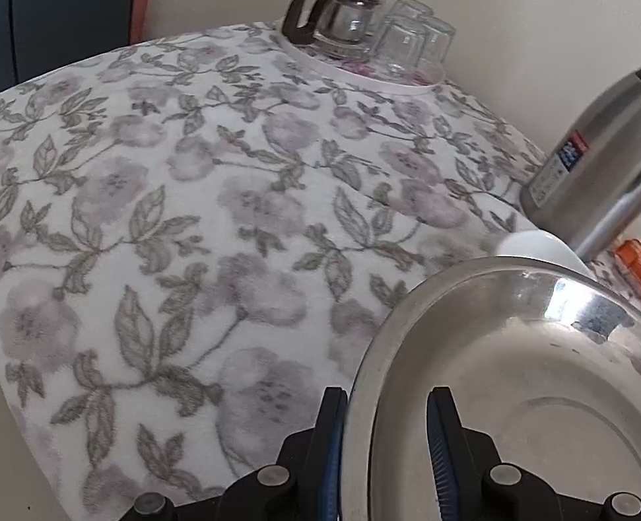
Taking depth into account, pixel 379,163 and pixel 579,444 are 32.5 centimeters apart.
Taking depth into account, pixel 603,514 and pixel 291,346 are 21.7 centimeters apart.
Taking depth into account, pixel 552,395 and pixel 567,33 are 57.9 centimeters apart.
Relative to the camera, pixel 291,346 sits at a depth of 25.8 centimeters.
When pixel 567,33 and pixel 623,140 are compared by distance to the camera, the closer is pixel 623,140.
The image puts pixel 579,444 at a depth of 13.6 centimeters.
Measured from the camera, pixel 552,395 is 14.9 centimeters away.
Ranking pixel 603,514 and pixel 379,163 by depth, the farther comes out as pixel 379,163.
